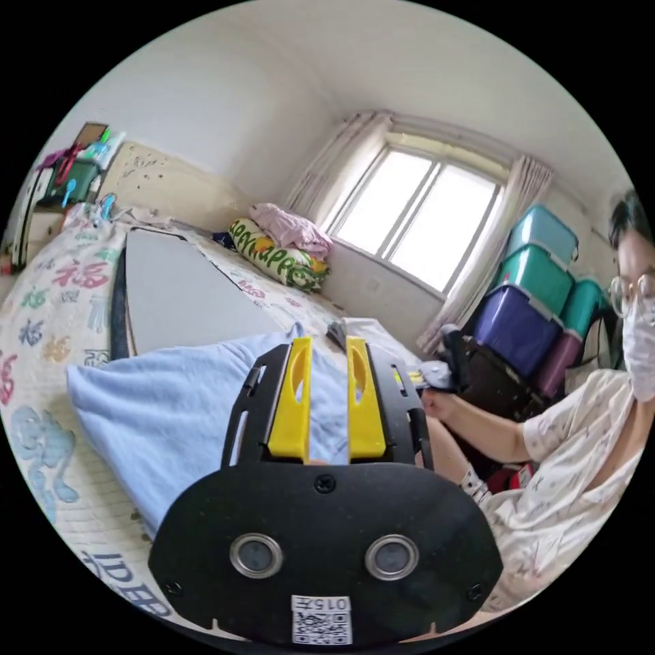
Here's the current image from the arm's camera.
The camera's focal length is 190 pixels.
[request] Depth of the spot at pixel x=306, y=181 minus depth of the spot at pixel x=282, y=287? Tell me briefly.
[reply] 0.80 metres farther.
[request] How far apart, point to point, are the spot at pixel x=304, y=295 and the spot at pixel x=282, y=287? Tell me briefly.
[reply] About 0.34 metres apart.
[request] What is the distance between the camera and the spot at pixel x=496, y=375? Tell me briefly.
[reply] Somewhere near 1.14 metres.
